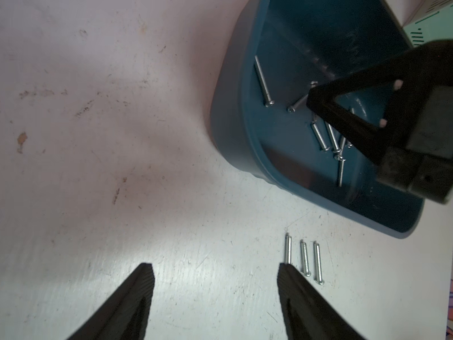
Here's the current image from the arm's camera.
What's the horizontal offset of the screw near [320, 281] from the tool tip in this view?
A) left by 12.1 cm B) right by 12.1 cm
B
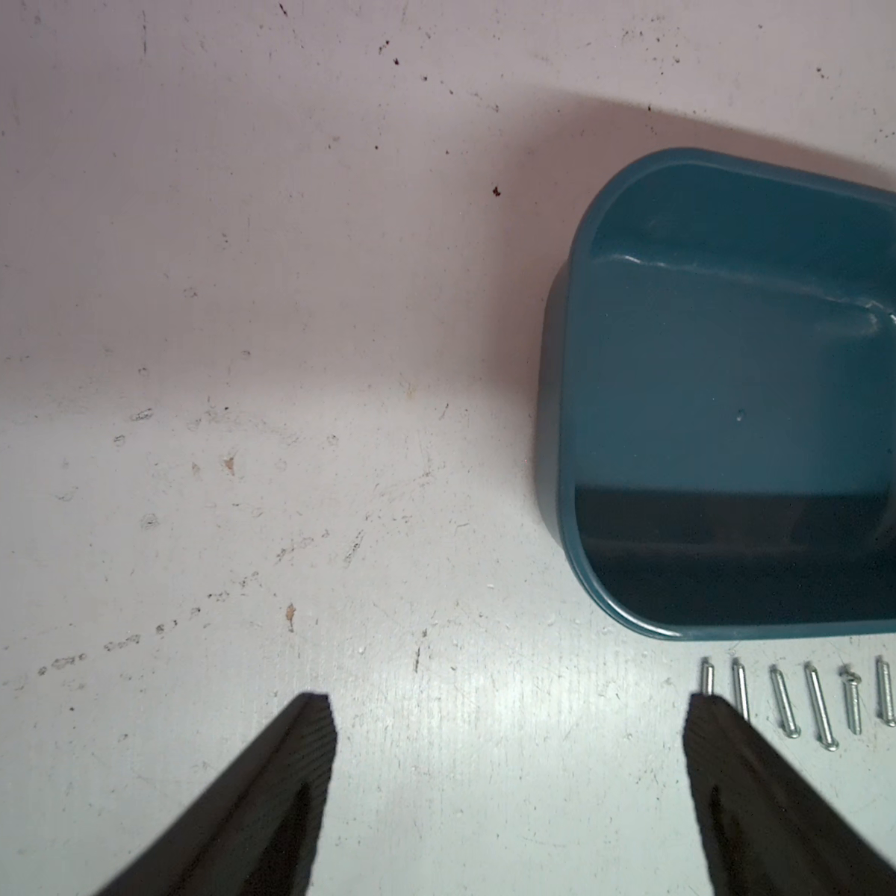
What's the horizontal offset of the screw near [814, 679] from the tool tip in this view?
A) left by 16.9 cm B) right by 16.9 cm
B
